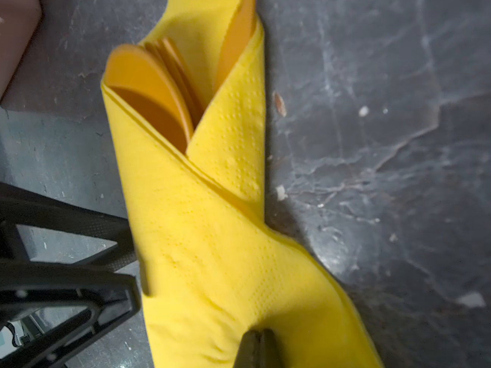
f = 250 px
How far up or down in the gripper frame must the TCP shift to be aligned with the thin bright yellow paper napkin at (210, 242)? Measure in centimetres.

4 up

Is the gripper more to the left than the thin bright yellow paper napkin at (210, 242) is? (yes/no)

No.

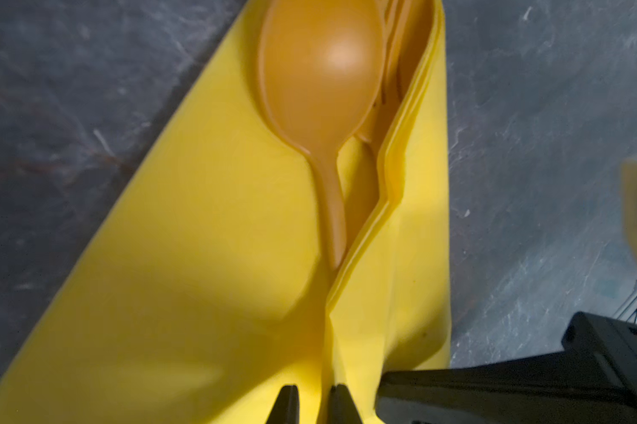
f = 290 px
How far up or down in the gripper frame must the TCP shift to be aligned with the paper napkin at (164, 302)? Measure in centimetres.

4 up

Is the gripper more to the left than the paper napkin at (164, 302) is? (yes/no)

No.

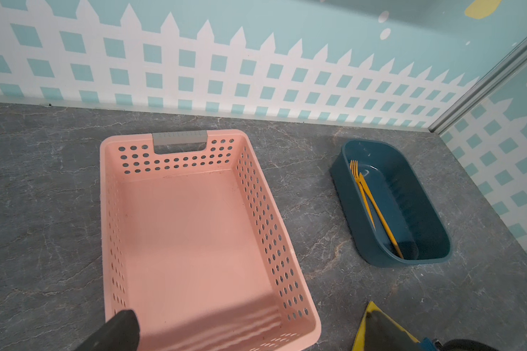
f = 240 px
Is the gripper more to the left than the pink slotted basket at (110, 204) is? (yes/no)

No.

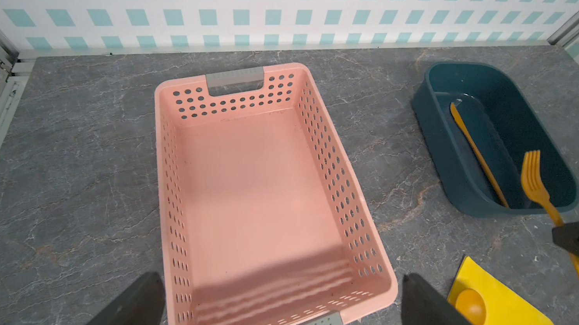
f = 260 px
Is the gripper more to the left than the pink slotted basket at (161, 157) is? (yes/no)

No.

